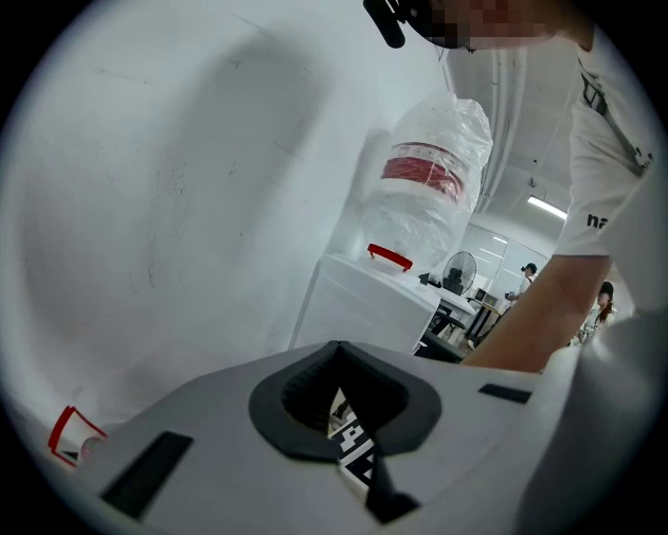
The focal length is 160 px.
Q1. How far does the point at (294, 220) lie from the point of view of this shot, in mm?
A1. approx. 299 mm

Q2. Checking: how far is the plastic-wrapped bottle located at (430, 184) from my camera right now, in mm?
A2. approx. 259 mm

Q3. How much farther into the scene does the point at (401, 136) lie than the point at (307, 359), in mm?
A3. approx. 207 mm

Q4. Please tell me the depth of the point at (372, 150) as seen from the camera. Report lengths in mm.
A4. approx. 363 mm

Q5. distance camera the point at (308, 120)
Report lengths in mm.
A5. approx. 222 mm

Q6. Estimate the distance between the camera and the point at (338, 191). Report lengths in mm.
A6. approx. 344 mm

Q7. What distance separates the point at (268, 324) from the camera, in mm?
A7. approx. 357 mm

